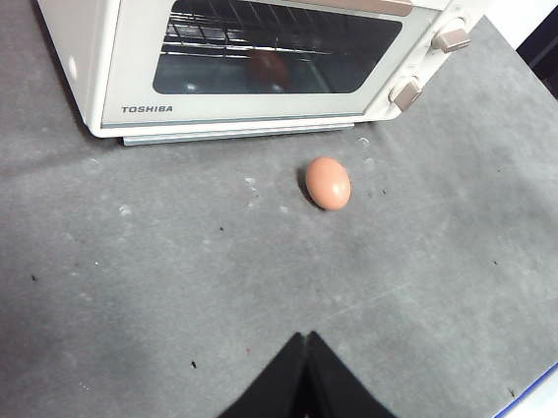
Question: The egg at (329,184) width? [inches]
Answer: About 1.7 inches, judging by the image.

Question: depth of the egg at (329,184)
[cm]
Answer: 44.6 centimeters, roughly.

